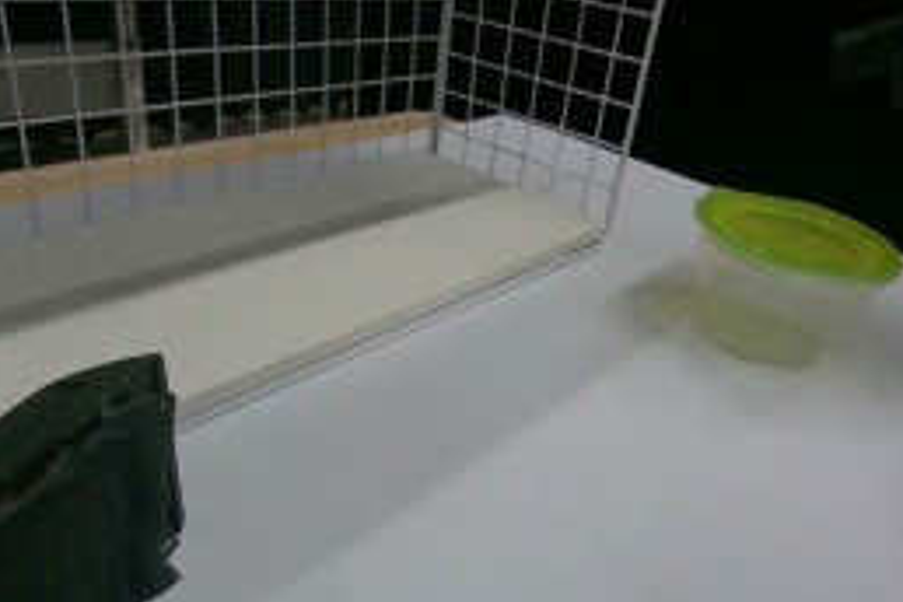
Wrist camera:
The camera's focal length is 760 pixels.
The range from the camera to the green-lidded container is three hundred forty-seven millimetres.
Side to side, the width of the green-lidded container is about seventy-nine millimetres.
